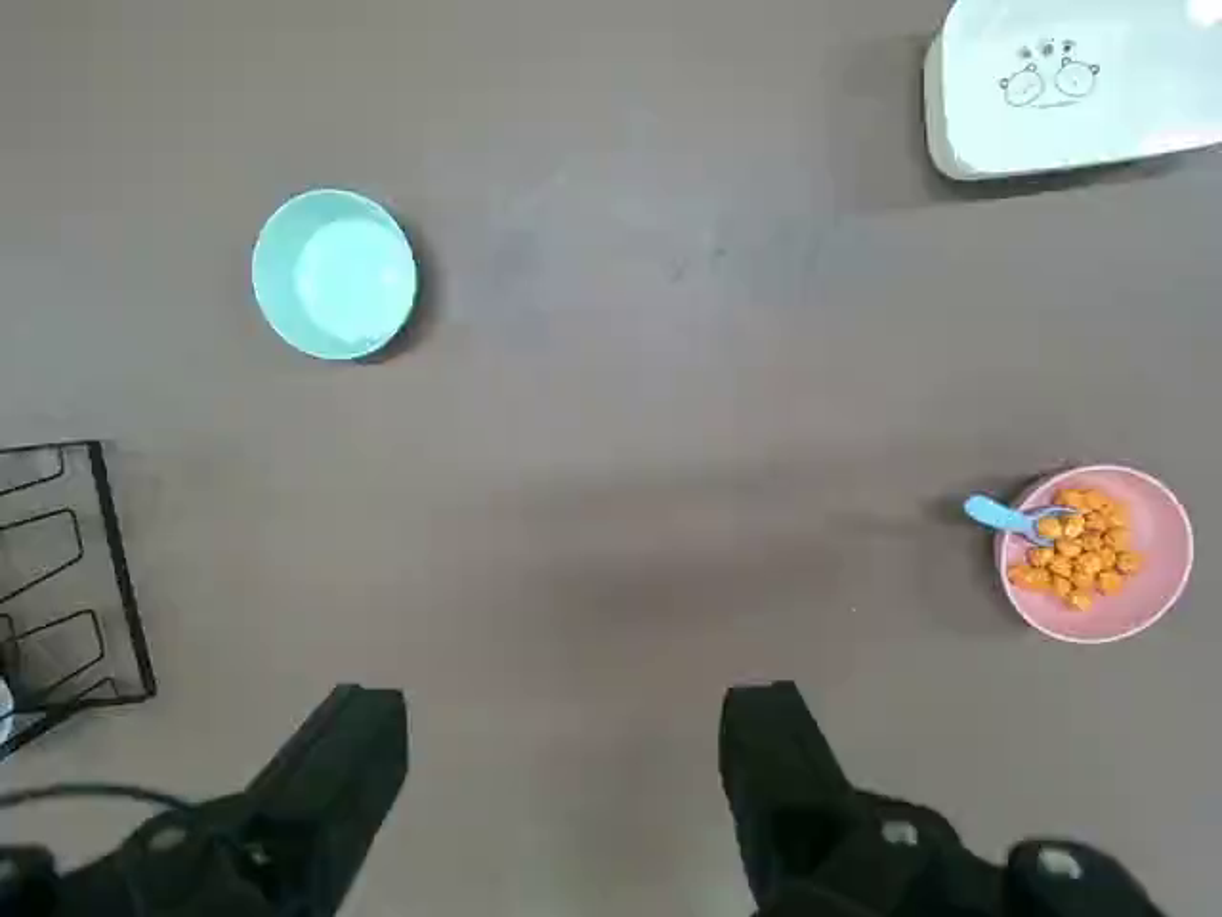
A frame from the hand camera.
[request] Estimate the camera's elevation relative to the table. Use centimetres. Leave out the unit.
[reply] 58.2
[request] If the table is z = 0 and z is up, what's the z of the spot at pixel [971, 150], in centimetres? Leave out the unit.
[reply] 6.6
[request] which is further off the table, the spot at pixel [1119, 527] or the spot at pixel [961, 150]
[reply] spot at pixel [961, 150]
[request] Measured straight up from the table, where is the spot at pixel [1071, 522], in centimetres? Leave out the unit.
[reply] 2.3
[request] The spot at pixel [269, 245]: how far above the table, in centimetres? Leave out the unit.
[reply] 3.3
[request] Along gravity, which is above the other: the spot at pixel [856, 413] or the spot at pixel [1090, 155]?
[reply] spot at pixel [1090, 155]
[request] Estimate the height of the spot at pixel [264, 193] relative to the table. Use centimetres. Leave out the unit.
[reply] 0.0
